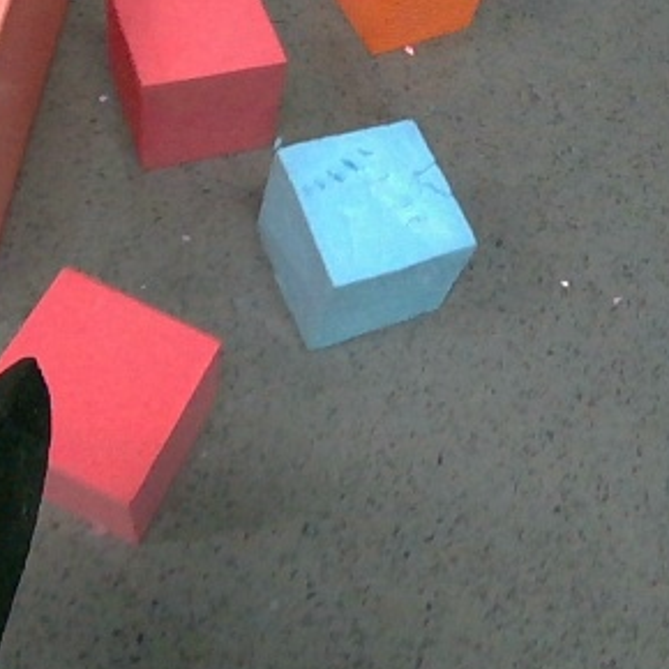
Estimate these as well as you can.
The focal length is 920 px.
Measured across, the smooth block at pixel (367, 234) comes to 3 inches.
